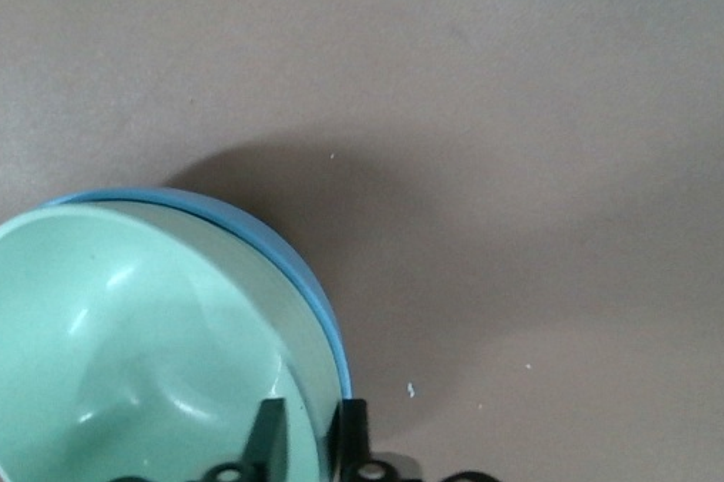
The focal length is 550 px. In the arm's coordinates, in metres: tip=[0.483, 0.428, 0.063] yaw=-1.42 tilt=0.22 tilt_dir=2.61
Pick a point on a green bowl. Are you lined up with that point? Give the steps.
Green bowl: pixel (124, 334)
Where the gripper would land: (342, 332)
Error right in the picture ≈ -0.082 m
Error up in the picture ≈ 0.004 m
Picture right, in the arm's axes = (cos(yaw), sin(yaw)) = (cos(-1.42), sin(-1.42)) = (0.150, -0.989)
Picture up, in the arm's axes = (-sin(yaw), cos(yaw)) = (0.989, 0.150)
Move = error right × picture right + error up × picture up = -0.082 × (0.150, -0.989) + 0.004 × (0.989, 0.150) = (-0.008, 0.082) m
New position = tip + move = (0.483, 0.428) + (-0.008, 0.082) = (0.475, 0.510) m
Length of the move = √((-0.008)² + 0.082²) = 0.082 m
Lined up (within 0.02 m)? 0.082 ≥ 0.02, so no
